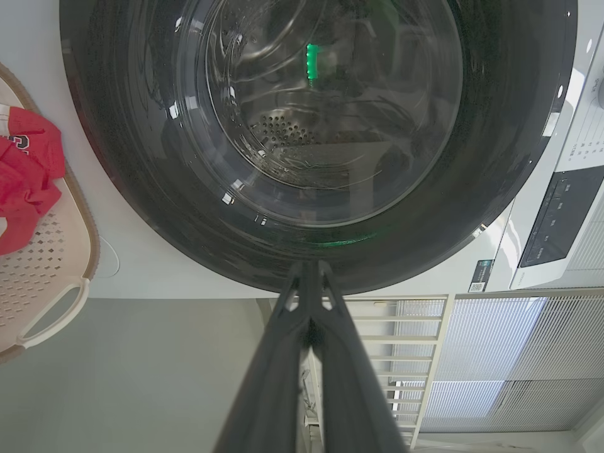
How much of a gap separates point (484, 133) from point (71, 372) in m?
0.76

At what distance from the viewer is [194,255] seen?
0.42 metres

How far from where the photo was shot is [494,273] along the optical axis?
472 millimetres

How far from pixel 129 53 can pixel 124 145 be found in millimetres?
95

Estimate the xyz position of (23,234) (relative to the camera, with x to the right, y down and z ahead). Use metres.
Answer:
(-0.377, 0.011, 0.414)

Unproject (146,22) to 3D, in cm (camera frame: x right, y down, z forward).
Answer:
(-14.9, -19.5, 30.0)

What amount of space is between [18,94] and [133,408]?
691 mm

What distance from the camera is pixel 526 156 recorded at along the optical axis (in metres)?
0.31

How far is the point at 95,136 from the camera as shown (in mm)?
350

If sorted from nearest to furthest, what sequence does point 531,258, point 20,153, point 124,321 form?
point 20,153 → point 531,258 → point 124,321

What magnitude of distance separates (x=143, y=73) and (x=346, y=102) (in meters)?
0.22

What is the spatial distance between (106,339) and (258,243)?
48.1cm

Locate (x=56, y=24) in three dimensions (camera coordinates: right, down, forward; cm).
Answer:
(-26.3, -21.7, 33.2)

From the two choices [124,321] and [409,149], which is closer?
[409,149]

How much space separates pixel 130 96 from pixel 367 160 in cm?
27.8

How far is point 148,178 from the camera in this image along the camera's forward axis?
37.2cm

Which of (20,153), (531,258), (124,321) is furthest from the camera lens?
(124,321)

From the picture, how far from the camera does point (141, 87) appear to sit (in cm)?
32.8

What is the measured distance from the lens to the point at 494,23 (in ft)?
0.91

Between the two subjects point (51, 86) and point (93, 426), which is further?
point (93, 426)

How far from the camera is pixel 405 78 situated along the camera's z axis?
341 millimetres

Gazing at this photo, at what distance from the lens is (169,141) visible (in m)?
0.36
